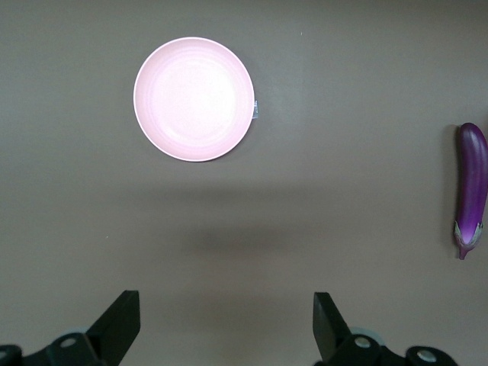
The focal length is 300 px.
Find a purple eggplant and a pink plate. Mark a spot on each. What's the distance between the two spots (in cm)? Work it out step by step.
Purple eggplant: pixel (473, 146), depth: about 49.6 cm
Pink plate: pixel (194, 91), depth: about 49.8 cm
Difference in the image plane: about 48.3 cm
Depth difference = 49.8 - 49.6 = 0.2 cm
Straight-line distance = sqrt(difference in the image plane^2 + depth difference^2) = sqrt(48.3^2 + 0.2^2) = 48.3 cm
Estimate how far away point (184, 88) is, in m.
0.50
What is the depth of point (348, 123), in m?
0.52
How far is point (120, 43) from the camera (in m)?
0.49
